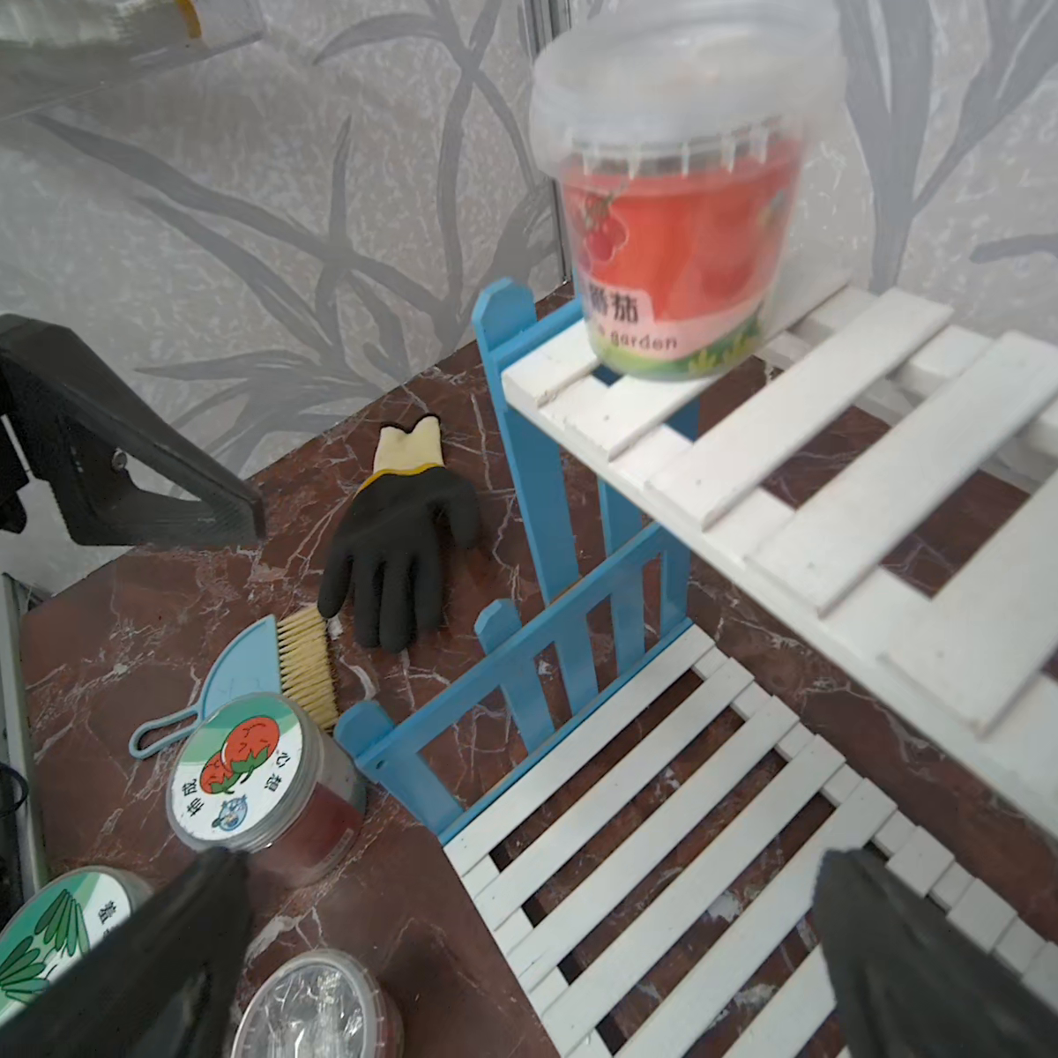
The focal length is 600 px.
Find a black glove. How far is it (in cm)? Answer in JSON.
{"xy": [398, 548], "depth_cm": 48.8}
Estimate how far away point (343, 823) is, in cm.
36.7
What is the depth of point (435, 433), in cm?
58.7
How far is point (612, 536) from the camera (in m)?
0.293
